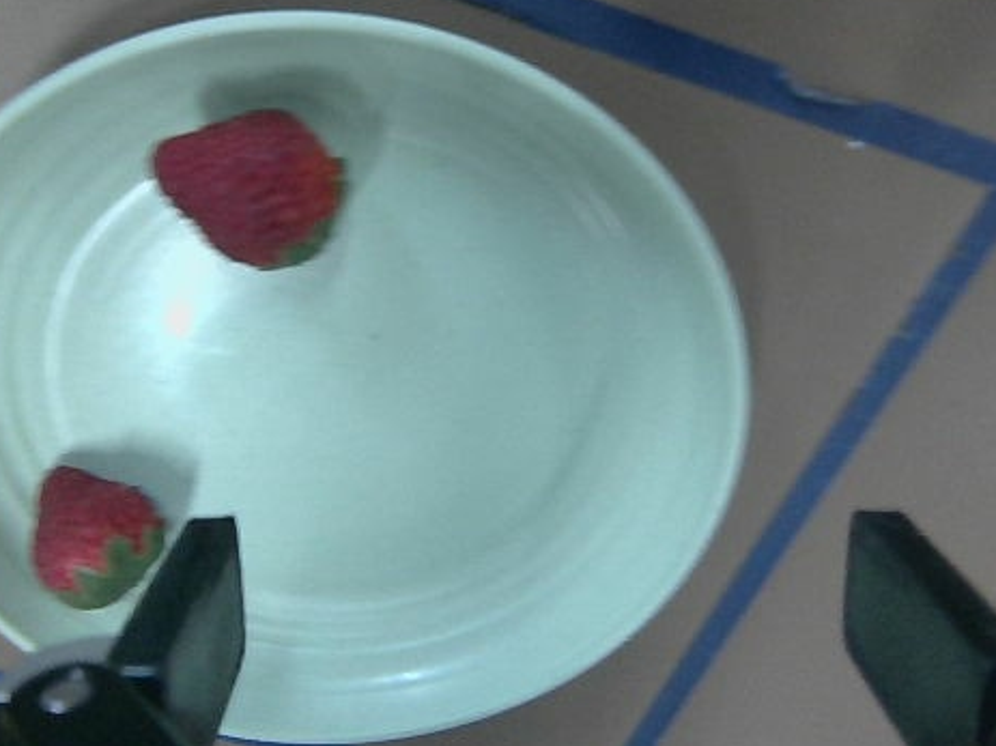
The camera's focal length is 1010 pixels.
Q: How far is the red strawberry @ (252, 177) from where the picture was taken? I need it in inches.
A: 8.4 inches
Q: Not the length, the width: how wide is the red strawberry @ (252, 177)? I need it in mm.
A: 36 millimeters
